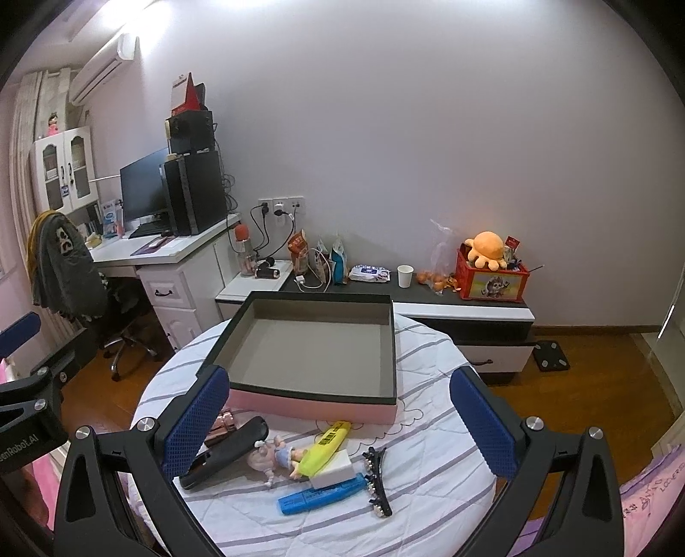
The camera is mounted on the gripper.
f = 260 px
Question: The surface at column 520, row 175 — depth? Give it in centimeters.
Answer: Depth: 94.2 cm.

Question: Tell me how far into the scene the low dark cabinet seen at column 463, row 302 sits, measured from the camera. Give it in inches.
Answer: Close to 42.1 in.

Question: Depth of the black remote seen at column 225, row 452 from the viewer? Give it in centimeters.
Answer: Roughly 24.8 cm from the viewpoint.

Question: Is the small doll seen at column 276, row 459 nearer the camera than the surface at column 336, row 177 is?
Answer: yes

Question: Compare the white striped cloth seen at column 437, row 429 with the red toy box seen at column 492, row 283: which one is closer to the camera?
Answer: The nearer one is the white striped cloth.

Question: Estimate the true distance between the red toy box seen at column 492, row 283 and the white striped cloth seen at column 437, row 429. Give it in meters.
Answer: 0.931 m

